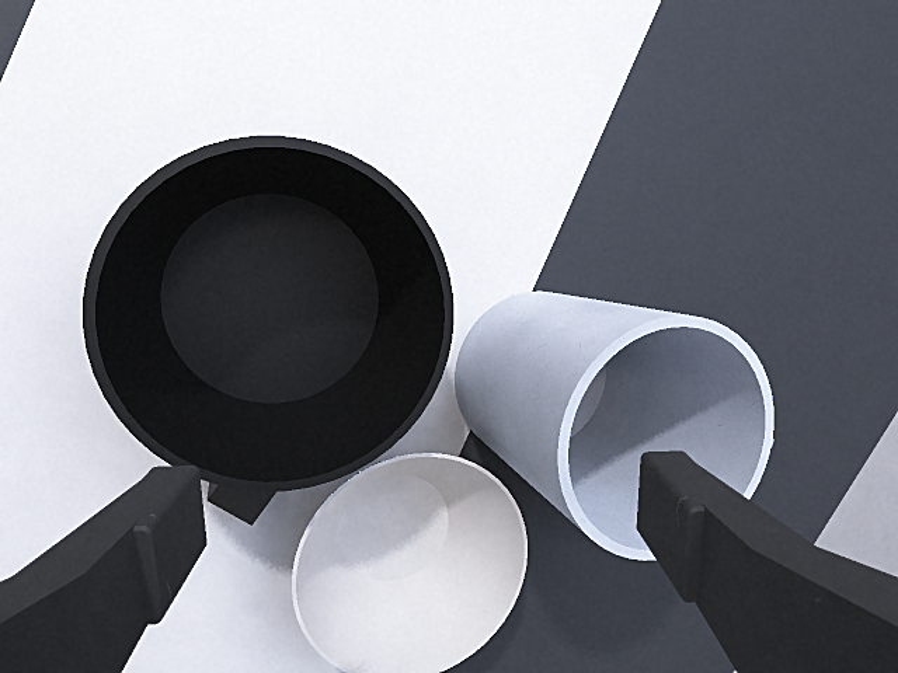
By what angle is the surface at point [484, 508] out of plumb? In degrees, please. 29
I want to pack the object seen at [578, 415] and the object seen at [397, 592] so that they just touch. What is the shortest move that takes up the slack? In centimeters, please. 0.8
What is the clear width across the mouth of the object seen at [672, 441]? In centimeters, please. 7.8
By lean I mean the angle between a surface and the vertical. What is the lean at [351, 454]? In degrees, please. 4
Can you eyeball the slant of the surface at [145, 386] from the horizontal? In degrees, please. 83
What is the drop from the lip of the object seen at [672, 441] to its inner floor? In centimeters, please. 10.5
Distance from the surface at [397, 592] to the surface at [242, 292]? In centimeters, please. 15.7
